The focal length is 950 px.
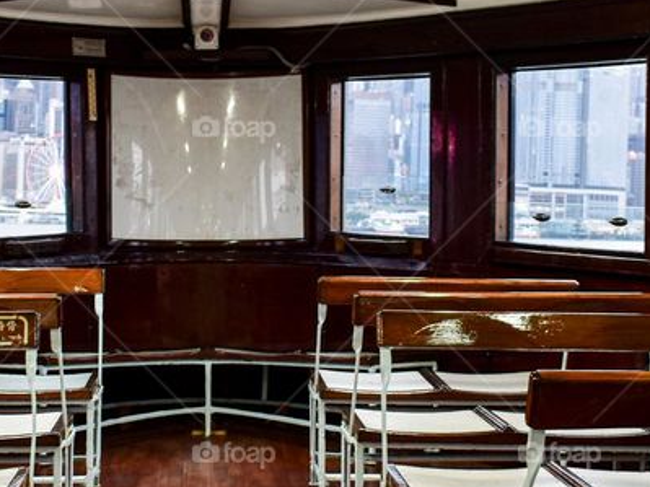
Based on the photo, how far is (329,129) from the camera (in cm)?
580

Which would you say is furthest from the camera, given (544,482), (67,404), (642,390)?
(67,404)

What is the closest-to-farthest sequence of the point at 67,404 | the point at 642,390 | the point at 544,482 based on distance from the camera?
1. the point at 642,390
2. the point at 544,482
3. the point at 67,404

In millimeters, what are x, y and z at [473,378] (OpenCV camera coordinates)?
(565, 527, 3827)

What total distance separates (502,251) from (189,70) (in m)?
2.12

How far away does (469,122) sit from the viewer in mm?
5336

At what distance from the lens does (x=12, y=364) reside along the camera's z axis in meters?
4.56

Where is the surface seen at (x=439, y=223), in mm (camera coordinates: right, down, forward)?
(625, -112, 5479)

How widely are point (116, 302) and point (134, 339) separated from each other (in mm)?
243

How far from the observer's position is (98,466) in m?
4.26

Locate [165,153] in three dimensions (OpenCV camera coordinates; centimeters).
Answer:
(-98, -55, 573)

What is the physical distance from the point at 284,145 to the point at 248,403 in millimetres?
1581

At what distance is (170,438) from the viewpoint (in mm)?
5255

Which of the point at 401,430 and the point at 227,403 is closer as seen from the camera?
the point at 401,430

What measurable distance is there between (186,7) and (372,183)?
5.15 feet

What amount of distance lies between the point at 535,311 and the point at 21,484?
150 centimetres

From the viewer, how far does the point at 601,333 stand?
109 inches

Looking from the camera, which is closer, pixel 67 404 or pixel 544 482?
pixel 544 482

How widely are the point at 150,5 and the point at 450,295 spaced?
288cm

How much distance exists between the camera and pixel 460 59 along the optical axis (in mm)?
5328

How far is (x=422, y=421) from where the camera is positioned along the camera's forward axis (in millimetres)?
3173

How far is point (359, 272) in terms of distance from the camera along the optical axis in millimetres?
5552

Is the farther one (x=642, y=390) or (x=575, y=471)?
(x=575, y=471)
